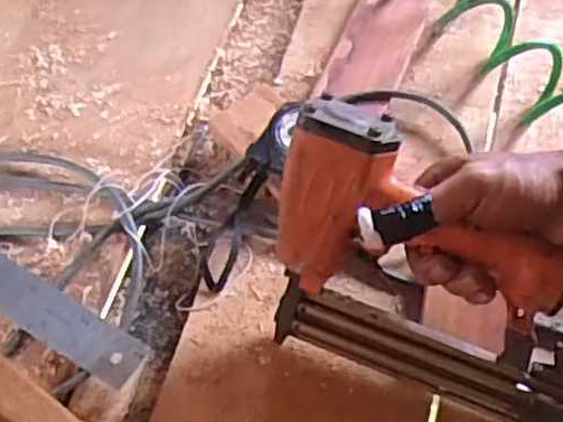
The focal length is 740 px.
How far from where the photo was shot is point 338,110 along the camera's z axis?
1.489 ft

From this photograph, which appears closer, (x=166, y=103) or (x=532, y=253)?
(x=532, y=253)

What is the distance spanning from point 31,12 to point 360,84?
30.1 centimetres

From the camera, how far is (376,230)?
17.21 inches

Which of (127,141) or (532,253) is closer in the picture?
(532,253)

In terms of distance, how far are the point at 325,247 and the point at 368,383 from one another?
0.387 feet

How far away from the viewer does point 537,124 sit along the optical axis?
61.5 centimetres

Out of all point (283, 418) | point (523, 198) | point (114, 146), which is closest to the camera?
point (523, 198)

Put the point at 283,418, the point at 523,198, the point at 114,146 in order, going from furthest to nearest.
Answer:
the point at 114,146, the point at 283,418, the point at 523,198

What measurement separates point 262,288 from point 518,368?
0.195 m

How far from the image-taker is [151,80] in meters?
0.654

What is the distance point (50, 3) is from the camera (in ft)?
2.259

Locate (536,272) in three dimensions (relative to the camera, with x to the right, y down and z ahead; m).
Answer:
(0.156, 0.037, 0.442)

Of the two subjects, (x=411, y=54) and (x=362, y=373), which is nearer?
(x=362, y=373)

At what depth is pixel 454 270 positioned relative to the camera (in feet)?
1.486

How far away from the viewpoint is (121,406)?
531 mm

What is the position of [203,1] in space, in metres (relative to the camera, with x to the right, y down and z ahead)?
(-0.071, -0.192, 0.699)

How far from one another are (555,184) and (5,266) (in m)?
0.397

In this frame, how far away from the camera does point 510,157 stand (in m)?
0.431

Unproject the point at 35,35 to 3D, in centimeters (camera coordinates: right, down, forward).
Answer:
(-21.5, -15.4, 67.4)

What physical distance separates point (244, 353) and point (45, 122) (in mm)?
263

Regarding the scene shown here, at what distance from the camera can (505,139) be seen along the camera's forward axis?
0.623 m

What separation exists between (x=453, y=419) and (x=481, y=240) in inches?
5.71
